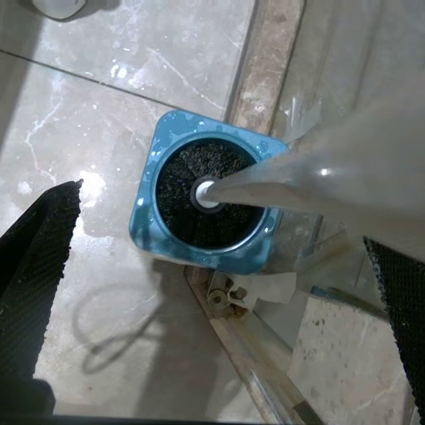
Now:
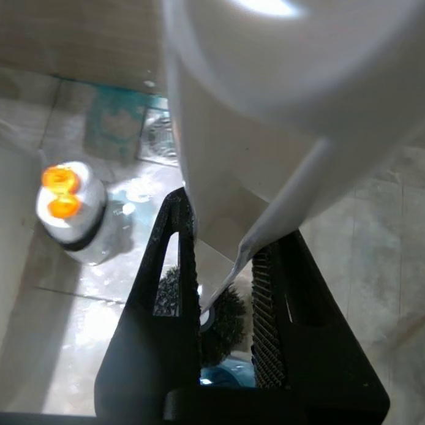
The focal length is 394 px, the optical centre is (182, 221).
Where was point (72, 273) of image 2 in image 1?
[32, 31]
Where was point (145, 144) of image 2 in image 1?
out of view
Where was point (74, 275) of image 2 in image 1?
[34, 35]
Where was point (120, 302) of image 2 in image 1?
[94, 81]
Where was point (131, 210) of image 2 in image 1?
out of view
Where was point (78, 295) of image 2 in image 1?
[37, 62]
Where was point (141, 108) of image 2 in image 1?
out of view
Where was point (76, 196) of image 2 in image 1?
out of view
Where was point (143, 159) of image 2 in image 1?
out of view
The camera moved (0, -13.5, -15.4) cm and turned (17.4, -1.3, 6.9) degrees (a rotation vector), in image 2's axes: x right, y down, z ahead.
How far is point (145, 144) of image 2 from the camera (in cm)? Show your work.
Same point in image 1: out of view, so can't triangulate
Depth ≈ 69.0 cm
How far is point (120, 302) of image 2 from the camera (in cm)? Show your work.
Same point in image 1: (94, 81)
Lens distortion: small
With the camera's turn undone = (94, 81) rotated by (-17.4, 1.3, -6.9) degrees = (100, 216)
Parallax in y = 216 − 302 = -86 px
Pixels from centre = 216 − 221 = -5 px
Depth = (focal length × move down − pixels from centre × move ahead) / parallax = (394 × (-13.5) − (-5) × (-15.4)) / (-86) = (-5319 − 77) / (-86) = -5396 / (-86) = 62.7 cm
